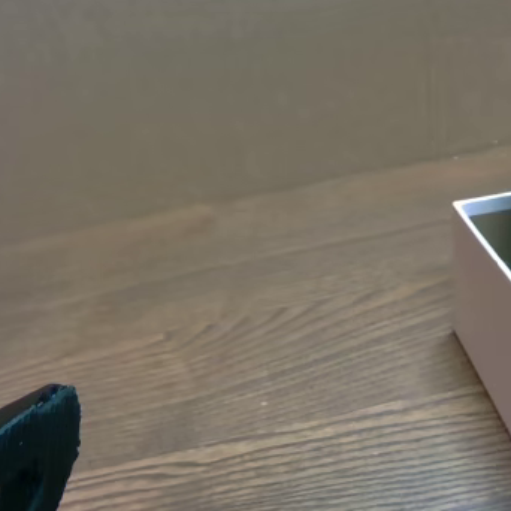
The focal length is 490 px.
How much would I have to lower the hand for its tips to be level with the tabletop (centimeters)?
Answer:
16.9 centimetres
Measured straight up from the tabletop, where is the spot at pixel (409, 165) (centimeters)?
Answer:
0.0 centimetres
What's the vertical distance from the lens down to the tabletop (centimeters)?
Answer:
24.5 centimetres
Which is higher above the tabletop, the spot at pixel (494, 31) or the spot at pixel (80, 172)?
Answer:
the spot at pixel (494, 31)
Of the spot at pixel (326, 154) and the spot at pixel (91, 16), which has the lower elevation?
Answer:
the spot at pixel (326, 154)
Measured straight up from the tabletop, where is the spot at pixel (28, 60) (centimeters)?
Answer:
20.1 centimetres
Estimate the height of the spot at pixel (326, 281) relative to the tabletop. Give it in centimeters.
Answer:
0.0 centimetres
